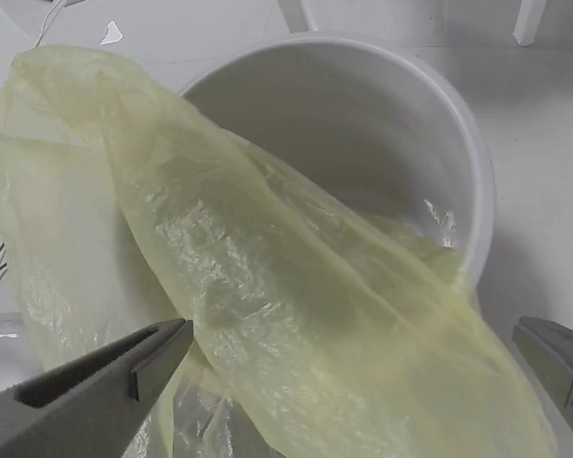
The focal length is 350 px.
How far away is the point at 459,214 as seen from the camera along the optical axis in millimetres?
192

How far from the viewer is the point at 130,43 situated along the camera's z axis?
68.9 cm

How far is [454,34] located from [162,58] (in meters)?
0.549

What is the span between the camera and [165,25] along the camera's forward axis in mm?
666

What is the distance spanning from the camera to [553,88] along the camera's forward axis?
0.365 m

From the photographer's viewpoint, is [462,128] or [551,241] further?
[551,241]

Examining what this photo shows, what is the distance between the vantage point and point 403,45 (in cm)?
46.3

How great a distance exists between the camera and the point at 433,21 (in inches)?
17.96

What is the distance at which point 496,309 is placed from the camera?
1.110 ft

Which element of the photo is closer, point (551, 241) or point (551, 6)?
point (551, 241)

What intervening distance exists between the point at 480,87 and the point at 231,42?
443 mm

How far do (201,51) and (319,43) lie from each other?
0.476m

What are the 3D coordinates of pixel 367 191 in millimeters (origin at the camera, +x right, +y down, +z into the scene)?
(89, -40, 376)

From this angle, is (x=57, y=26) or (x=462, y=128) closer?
(x=462, y=128)

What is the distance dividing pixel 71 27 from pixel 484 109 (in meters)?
1.065

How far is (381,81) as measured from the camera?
21.3cm

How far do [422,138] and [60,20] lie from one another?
1.169m

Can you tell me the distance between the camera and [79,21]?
2.685 feet

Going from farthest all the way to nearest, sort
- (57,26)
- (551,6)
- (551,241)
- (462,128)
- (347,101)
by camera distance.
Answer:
(57,26), (551,6), (551,241), (347,101), (462,128)

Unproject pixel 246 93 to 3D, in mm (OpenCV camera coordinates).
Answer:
(-33, -103, 257)

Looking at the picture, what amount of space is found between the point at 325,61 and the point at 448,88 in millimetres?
93

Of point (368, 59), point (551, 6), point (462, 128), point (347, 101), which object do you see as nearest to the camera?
point (462, 128)

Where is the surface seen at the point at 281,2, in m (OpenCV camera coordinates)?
(-0.014, -0.259, 0.349)
